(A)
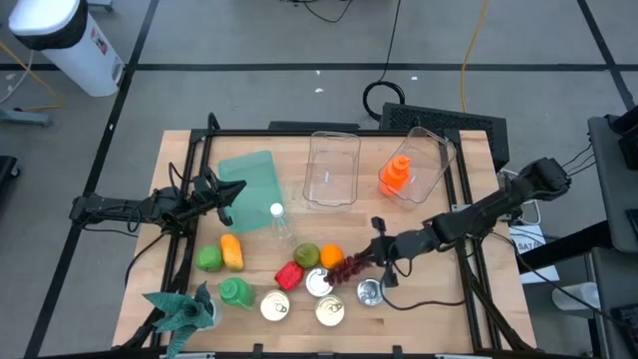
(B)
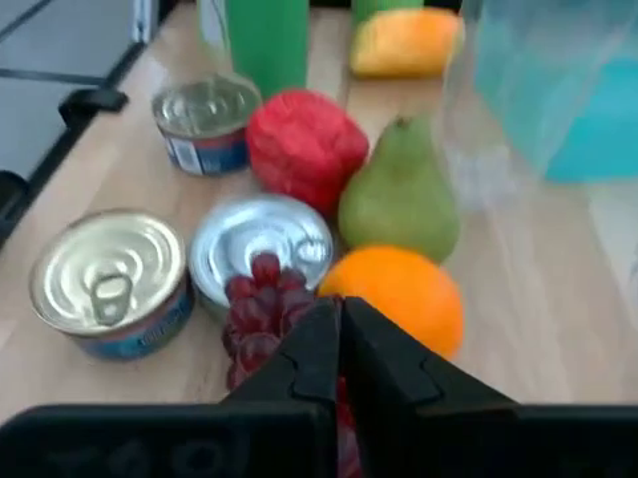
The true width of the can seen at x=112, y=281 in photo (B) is 8 centimeters.
